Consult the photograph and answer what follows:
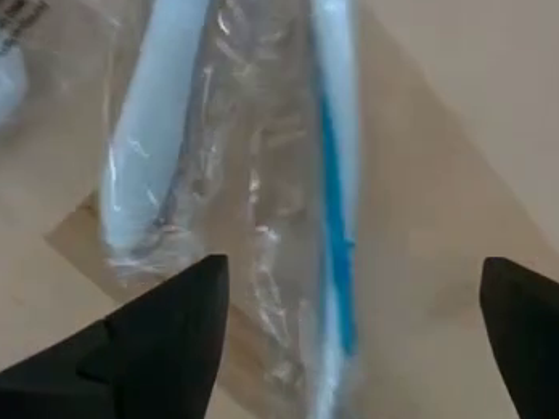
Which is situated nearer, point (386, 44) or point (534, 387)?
point (534, 387)

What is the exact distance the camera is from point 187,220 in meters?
0.12

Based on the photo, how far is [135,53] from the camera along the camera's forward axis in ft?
0.36

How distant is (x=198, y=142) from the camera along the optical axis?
11.4cm

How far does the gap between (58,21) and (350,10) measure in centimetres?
6.0

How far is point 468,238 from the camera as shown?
128 millimetres

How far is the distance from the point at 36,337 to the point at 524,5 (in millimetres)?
137

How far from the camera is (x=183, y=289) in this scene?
0.09m

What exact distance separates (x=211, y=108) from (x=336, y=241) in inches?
1.59

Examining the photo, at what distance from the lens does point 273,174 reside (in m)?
0.12

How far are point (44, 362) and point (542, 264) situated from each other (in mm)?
117

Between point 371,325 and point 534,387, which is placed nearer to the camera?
point 534,387

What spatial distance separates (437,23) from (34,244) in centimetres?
10.3

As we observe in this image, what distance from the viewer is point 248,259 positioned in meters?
0.13

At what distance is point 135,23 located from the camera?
0.352 feet

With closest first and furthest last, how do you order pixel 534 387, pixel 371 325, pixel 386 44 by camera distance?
pixel 534 387
pixel 386 44
pixel 371 325

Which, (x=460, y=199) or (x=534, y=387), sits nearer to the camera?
(x=534, y=387)

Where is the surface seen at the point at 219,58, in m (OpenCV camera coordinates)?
(-0.013, -0.032, 0.109)

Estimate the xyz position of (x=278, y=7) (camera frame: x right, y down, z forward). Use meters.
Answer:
(0.000, -0.042, 0.108)

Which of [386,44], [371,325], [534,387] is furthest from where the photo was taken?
[371,325]

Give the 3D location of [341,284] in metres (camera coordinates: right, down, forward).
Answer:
(0.015, 0.018, 0.123)

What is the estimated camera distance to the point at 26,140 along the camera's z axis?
114mm
